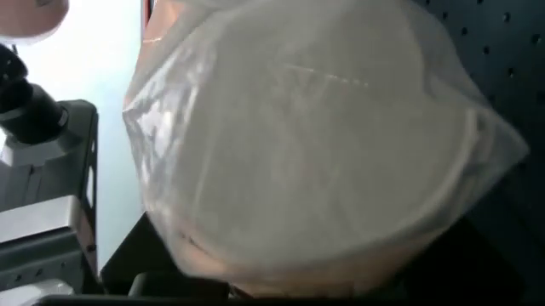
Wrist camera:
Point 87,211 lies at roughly 42.5cm from the camera.
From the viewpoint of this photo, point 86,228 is 41.9cm away.
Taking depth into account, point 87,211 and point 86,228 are 2.5cm apart.
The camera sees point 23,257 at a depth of 40.7cm.
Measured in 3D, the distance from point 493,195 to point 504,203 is 0.9cm.
